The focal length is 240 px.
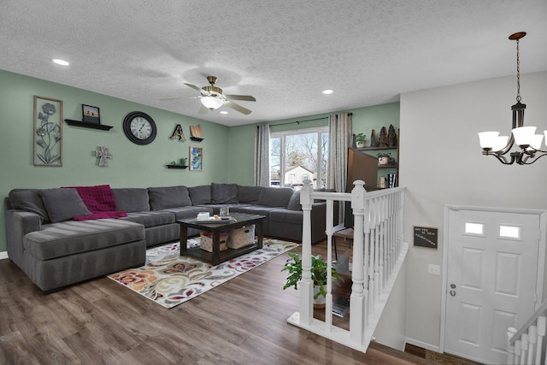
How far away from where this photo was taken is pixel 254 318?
1.99m

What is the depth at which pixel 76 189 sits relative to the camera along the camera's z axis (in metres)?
3.62

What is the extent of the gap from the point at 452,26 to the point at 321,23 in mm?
1094

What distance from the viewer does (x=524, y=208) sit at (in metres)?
2.79

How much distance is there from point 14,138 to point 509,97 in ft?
20.8

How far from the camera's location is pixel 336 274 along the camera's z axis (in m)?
2.00

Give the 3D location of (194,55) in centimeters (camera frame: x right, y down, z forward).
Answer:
(-86, -137, 264)

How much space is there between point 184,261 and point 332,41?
3.07 m

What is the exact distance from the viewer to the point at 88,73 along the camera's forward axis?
3225 millimetres

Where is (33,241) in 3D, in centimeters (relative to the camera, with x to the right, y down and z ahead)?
(-227, 56, 230)

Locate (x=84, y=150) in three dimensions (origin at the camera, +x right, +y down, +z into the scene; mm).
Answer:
(-3058, -511, 3932)

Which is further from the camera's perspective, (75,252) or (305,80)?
(305,80)

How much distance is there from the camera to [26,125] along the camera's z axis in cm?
337

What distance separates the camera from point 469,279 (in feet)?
9.95

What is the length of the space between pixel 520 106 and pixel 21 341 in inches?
161

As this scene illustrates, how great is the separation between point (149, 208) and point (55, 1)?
129 inches

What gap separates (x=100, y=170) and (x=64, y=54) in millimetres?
1993

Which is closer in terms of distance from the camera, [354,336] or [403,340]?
[354,336]

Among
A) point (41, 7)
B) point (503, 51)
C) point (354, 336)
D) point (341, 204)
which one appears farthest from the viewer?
point (341, 204)

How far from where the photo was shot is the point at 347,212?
7.46 feet

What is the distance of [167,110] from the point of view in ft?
16.5

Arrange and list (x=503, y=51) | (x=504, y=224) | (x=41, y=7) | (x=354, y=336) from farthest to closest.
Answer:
(x=504, y=224) → (x=503, y=51) → (x=41, y=7) → (x=354, y=336)
